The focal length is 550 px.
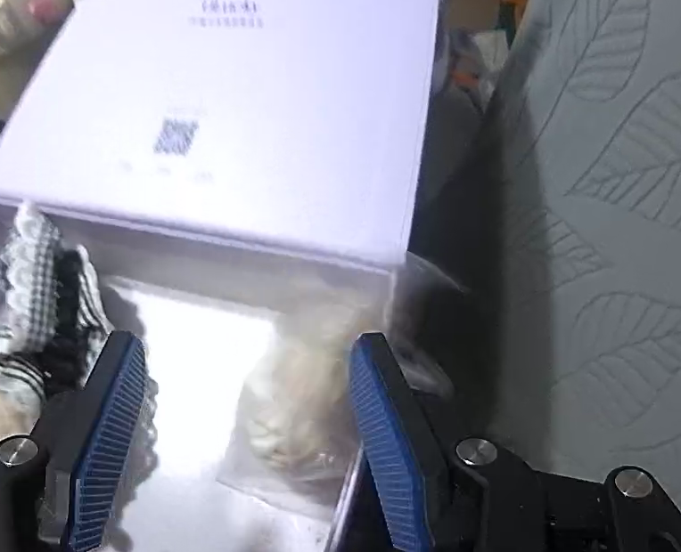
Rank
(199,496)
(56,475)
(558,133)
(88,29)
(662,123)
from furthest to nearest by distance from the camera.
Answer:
1. (558,133)
2. (662,123)
3. (88,29)
4. (199,496)
5. (56,475)

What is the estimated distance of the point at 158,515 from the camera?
217 mm

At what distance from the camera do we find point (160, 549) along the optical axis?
0.686 feet

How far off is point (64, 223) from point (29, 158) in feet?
0.145

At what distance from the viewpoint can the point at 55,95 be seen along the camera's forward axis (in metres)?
0.260

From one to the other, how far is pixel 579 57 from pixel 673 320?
19.1 centimetres

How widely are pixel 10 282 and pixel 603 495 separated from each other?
0.234 m

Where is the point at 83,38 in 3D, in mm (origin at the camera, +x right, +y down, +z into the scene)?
(-149, -138, 275)

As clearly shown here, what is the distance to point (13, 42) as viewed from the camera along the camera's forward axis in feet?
0.919

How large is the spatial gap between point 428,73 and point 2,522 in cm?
23.9

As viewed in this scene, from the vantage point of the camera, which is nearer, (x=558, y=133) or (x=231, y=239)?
(x=231, y=239)

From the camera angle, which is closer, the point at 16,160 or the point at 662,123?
the point at 16,160

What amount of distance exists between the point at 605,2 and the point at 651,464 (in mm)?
326

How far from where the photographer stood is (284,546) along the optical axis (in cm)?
21.0

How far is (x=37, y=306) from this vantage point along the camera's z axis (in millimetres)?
208

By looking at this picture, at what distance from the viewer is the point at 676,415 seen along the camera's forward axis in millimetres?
332

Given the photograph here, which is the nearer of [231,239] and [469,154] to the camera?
[231,239]

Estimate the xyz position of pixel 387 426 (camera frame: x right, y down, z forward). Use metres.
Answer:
(0.009, 0.028, 0.100)

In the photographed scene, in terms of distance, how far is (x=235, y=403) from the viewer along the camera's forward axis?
0.243 meters

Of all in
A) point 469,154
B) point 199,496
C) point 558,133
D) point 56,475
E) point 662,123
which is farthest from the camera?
point 469,154

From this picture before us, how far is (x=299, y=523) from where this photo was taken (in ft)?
0.706

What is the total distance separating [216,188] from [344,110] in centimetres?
6.7

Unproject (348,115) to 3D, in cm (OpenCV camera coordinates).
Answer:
(0.4, -7.1, 23.7)
